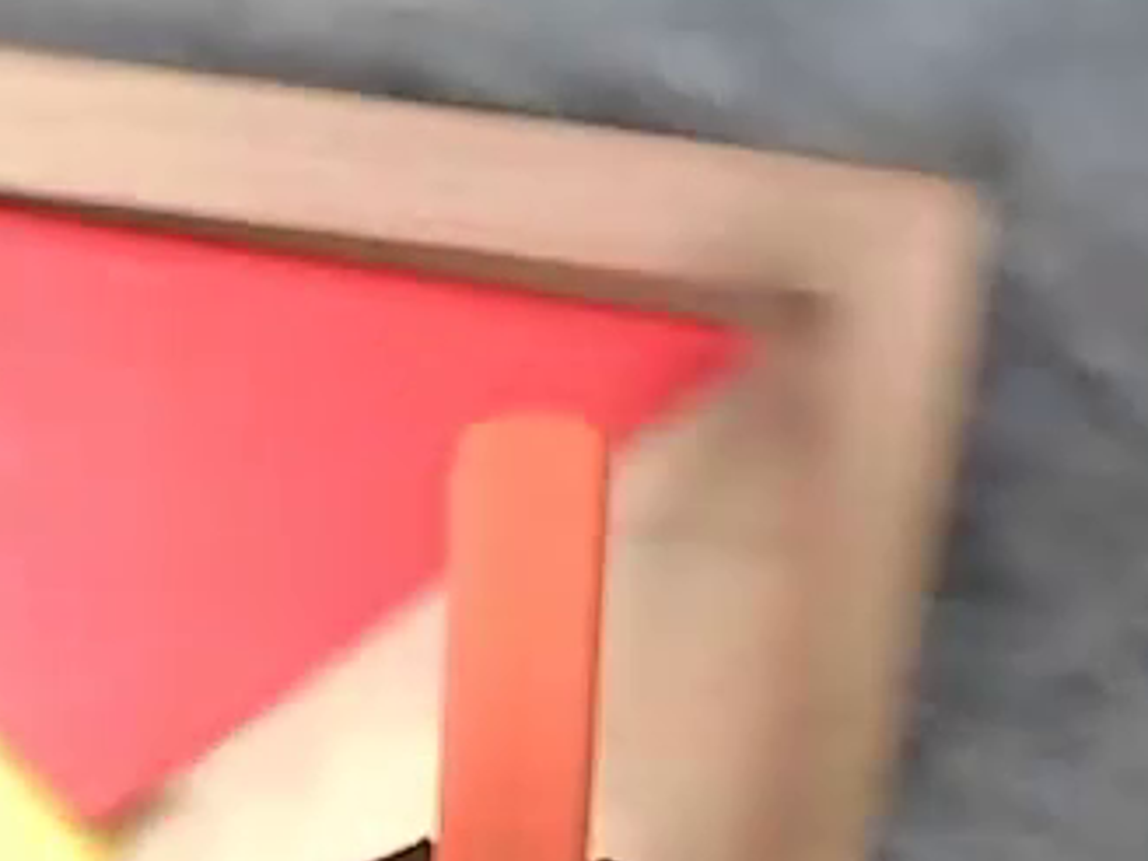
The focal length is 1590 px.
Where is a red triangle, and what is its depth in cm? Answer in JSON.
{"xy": [64, 477], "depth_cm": 12.2}
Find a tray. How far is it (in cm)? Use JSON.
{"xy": [866, 267], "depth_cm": 12.0}
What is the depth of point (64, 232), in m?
0.117
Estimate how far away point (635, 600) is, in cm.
13.0
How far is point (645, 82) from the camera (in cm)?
12.5
